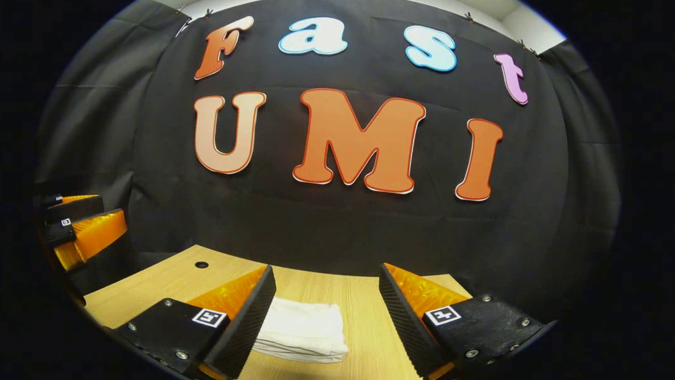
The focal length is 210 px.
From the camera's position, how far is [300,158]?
0.579 metres

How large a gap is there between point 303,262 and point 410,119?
0.653 m

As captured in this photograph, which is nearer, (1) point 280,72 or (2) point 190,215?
(1) point 280,72

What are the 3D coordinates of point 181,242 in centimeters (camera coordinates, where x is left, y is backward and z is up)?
(75.1, -72.8, -30.6)

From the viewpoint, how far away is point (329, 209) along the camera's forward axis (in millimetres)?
619

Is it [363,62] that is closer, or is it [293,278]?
[363,62]

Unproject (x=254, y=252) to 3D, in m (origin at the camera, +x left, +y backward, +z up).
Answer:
(0.322, -0.704, -0.284)

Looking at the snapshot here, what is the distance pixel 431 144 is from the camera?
541 mm

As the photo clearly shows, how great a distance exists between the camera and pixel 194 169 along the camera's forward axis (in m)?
0.631

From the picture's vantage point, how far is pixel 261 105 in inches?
21.40

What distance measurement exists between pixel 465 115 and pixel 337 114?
1.371 feet

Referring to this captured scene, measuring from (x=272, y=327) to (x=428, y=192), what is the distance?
597mm

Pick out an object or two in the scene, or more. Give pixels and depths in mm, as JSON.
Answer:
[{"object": "trousers", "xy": [301, 330], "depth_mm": 329}]

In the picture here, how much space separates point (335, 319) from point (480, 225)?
1.958 feet

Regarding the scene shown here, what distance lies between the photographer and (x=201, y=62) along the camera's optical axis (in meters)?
0.513

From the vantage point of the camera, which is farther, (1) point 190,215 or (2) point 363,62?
(1) point 190,215

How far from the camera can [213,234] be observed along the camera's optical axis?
2.313 ft

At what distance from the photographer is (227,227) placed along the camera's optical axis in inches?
26.90
